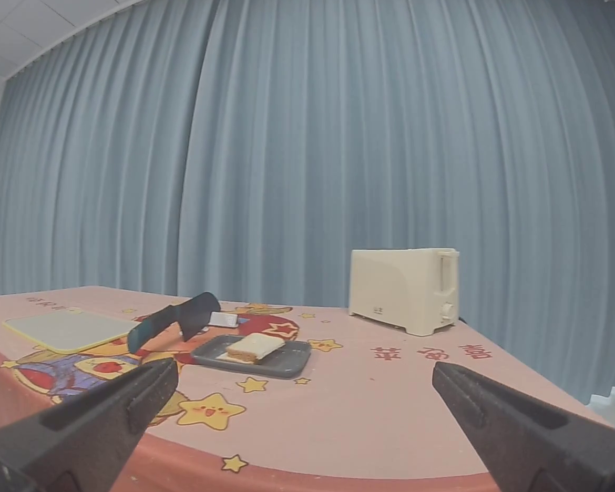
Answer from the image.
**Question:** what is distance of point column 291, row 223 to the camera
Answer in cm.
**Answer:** Roughly 125 cm.

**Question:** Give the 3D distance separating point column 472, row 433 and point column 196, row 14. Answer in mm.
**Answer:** It comes to 2265 mm.

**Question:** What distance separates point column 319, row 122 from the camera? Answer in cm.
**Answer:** The camera is 124 cm from point column 319, row 122.

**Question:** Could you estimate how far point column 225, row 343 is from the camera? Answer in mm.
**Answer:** Roughly 423 mm from the viewpoint.

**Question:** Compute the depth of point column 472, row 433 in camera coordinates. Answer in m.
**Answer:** It's 0.07 m away.

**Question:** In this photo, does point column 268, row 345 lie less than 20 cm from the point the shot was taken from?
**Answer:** No

